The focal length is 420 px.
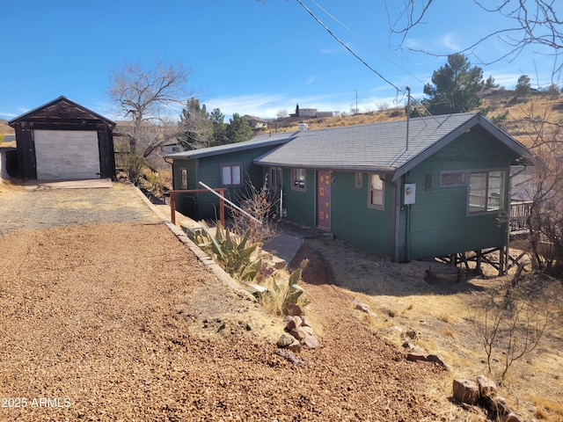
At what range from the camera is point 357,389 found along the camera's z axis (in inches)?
139

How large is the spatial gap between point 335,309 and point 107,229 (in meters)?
5.61

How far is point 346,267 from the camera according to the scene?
10703mm

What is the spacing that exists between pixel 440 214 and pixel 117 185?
13391 mm

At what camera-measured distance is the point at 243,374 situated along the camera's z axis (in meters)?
3.48

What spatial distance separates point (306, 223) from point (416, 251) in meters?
4.69

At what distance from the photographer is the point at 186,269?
644 centimetres

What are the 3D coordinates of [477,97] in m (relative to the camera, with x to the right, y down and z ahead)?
(17.40, -10.13, 37.09)

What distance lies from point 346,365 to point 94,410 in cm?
220

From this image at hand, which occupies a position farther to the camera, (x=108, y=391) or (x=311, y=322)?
(x=311, y=322)

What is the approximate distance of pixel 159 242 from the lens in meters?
8.27

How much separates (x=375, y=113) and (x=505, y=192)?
49.5 m

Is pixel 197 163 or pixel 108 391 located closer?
pixel 108 391

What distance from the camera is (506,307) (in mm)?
9062

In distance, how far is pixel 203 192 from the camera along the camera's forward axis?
1714 centimetres

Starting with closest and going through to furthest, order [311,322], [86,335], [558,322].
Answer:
1. [86,335]
2. [311,322]
3. [558,322]

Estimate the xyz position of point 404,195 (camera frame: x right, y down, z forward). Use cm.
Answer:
(324, -41, 1100)

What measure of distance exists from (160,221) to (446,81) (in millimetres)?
33639

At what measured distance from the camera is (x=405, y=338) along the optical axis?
5.30 meters

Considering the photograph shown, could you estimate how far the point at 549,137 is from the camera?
9781 millimetres

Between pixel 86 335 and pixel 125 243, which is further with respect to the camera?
pixel 125 243

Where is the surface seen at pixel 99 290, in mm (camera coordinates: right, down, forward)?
(-2357, 1033, 5414)

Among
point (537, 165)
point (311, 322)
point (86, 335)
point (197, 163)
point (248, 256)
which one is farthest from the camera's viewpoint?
point (197, 163)
